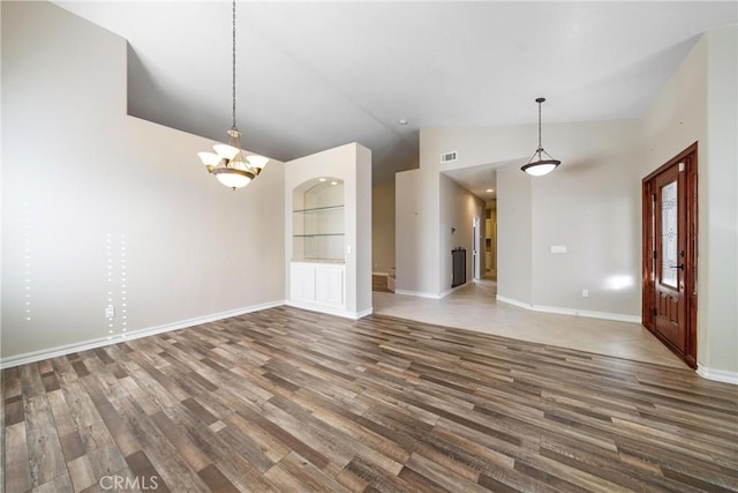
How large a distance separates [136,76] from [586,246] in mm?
7653

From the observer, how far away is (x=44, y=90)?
2861mm

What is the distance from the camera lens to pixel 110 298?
10.8 feet

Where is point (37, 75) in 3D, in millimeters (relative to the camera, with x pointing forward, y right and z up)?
(2826, -3603, 1855)

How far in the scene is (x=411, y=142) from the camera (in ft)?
23.7

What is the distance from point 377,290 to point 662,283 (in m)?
5.35

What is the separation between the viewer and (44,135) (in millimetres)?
2859

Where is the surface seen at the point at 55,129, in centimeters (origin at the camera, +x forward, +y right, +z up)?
(292, -352, 131)

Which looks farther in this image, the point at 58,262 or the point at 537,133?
the point at 537,133

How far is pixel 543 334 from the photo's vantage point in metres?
3.61

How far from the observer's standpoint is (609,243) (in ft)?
14.1

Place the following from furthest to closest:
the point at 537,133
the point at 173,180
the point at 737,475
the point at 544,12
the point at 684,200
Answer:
1. the point at 537,133
2. the point at 173,180
3. the point at 684,200
4. the point at 544,12
5. the point at 737,475

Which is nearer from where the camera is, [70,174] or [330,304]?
[70,174]

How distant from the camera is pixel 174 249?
382 cm

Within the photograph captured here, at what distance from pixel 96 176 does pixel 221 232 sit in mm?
1590

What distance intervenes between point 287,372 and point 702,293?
4140mm

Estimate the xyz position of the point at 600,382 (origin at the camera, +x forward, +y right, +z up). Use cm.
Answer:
(236, 210, -124)

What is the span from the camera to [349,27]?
303cm

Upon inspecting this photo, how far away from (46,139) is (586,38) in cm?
588

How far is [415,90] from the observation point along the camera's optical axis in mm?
4270

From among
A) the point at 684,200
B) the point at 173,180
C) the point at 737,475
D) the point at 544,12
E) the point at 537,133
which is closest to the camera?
the point at 737,475

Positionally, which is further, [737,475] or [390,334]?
[390,334]

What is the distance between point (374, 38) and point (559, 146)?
367cm
